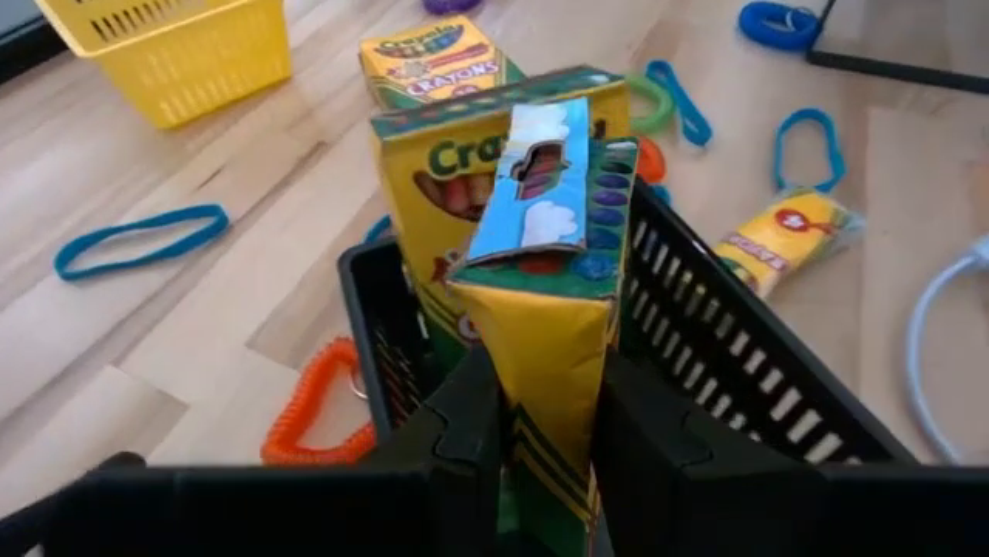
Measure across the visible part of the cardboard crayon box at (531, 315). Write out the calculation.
Real size ≈ 8.1 cm
Edges: (511, 486), (556, 104)
Size in the image = √((556 - 511)² + (486 - 104)²) = 385 px
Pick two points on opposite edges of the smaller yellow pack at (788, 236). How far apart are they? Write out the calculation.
Real size ≈ 2.9 cm
Edges: (767, 209), (808, 261)
Size in the image = √((808 - 767)² + (261 - 209)²) = 66 px
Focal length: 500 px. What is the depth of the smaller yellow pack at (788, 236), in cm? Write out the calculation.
Depth = focal length × real size / size in the image = 500 × 2.9 / 66 = 22.0 cm
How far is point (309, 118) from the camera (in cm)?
30.3
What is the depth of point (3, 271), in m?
0.24
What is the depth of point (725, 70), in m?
0.32
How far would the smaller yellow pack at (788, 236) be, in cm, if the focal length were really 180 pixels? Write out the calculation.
Depth = focal length × real size / size in the image = 180 × 2.9 / 66 = 7.9 cm
